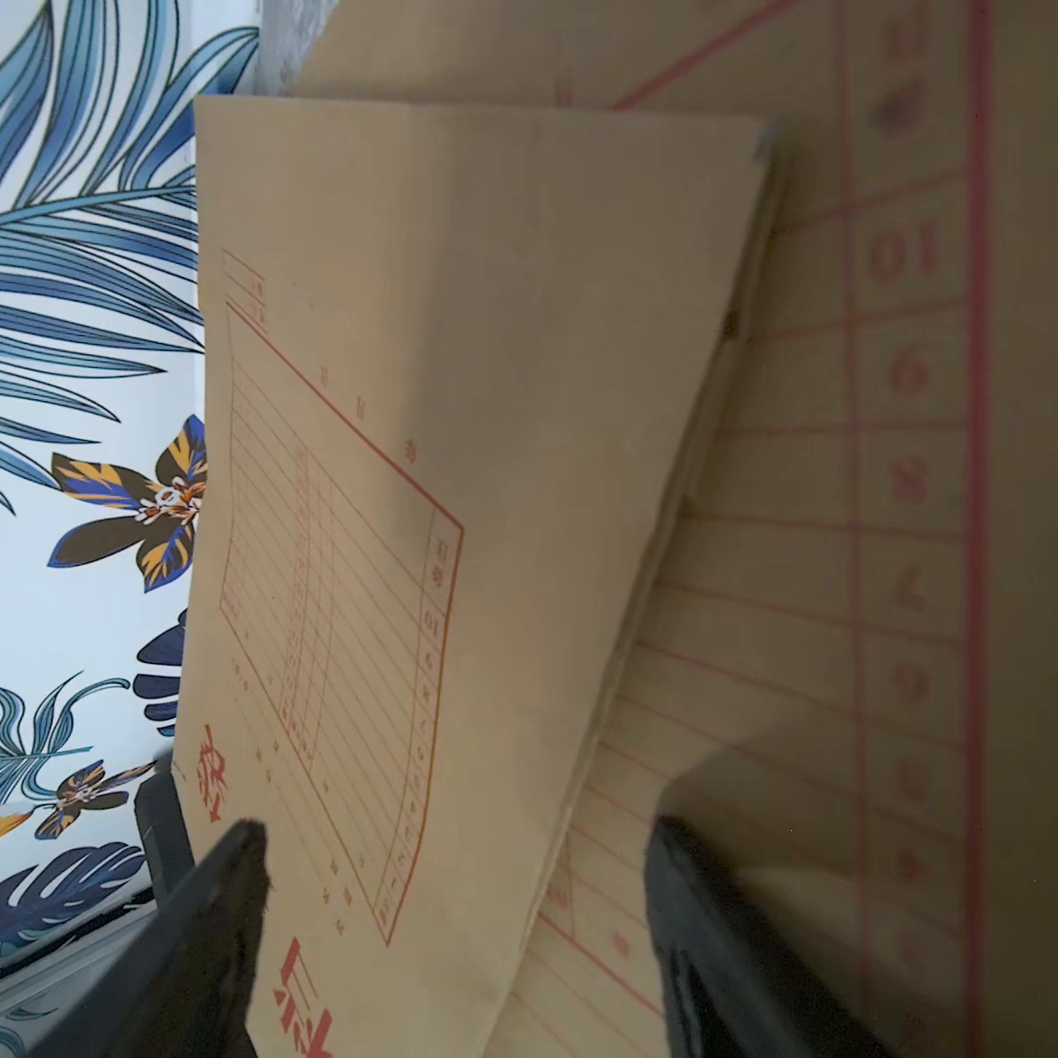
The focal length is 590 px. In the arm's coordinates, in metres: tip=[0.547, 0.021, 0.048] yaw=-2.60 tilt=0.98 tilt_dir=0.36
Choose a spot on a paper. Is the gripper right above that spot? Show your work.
Paper: pixel (470, 273)
Spot straight below the gripper: (564, 796)
Gap right in the image ≈ -0.030 m
Gap up in the image ≈ 0.084 m
Image right, in the arm's axes = (cos(yaw), sin(yaw)) = (cos(-2.60), sin(-2.60)) = (-0.857, -0.516)
Image up, in the arm's axes = (-sin(yaw), cos(yaw)) = (0.516, -0.857)
Move = gap right × image right + gap up × image up = -0.030 × (-0.857, -0.516) + 0.084 × (0.516, -0.857) = (0.069, -0.057) m
Goal = tip + move = (0.547, 0.021) + (0.069, -0.057) = (0.616, -0.036) m
Length of the move = √(0.069² + (-0.057)²) = 0.089 m
Lined up (within 0.02 m)? 0.089 ≥ 0.02, so no
